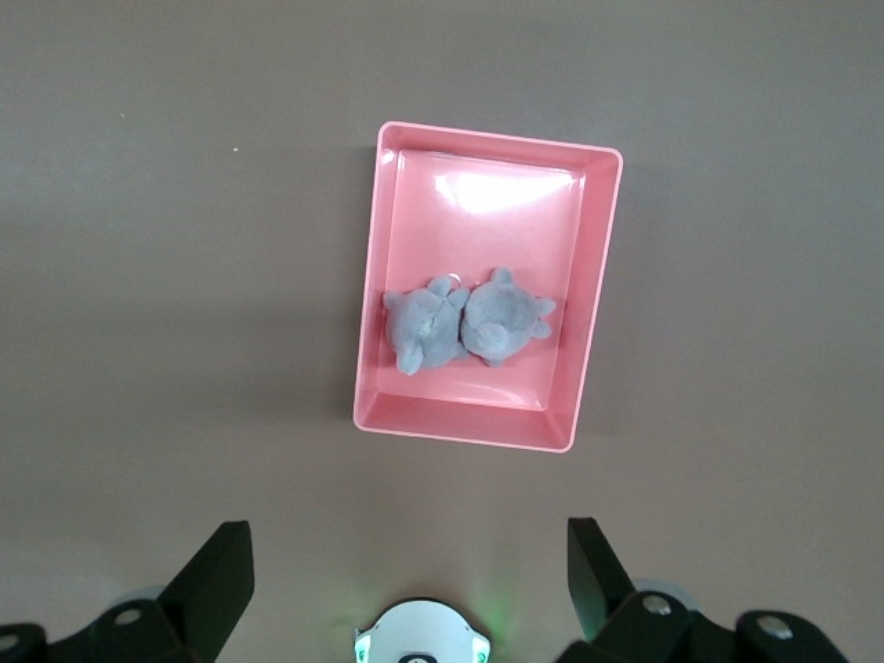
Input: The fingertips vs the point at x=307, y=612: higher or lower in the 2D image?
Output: higher
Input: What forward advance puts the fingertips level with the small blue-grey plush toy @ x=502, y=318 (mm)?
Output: 430
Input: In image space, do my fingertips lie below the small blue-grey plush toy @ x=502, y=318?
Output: yes
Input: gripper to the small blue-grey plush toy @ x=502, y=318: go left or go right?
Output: right
